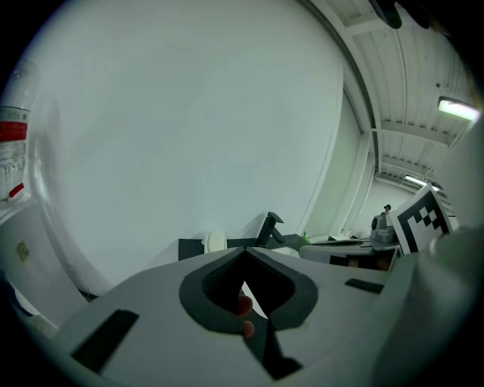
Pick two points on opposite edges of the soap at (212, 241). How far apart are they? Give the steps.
Actual size ≈ 8.4 cm
Opposite edges: (203, 243), (226, 240)
Size in the image = √((226 − 203)² + (243 − 240)²) = 23 px
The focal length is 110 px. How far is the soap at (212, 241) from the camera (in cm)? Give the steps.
Depth = focal length × actual size ÷ size in the image = 110 × 8.4 ÷ 23 = 40.2 cm
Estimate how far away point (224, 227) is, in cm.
48.4
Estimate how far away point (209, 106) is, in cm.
30.7
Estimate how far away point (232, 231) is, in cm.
51.0
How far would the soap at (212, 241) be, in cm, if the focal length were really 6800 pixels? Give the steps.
Depth = focal length × actual size ÷ size in the image = 6800 × 8.4 ÷ 23 = 2483.5 cm
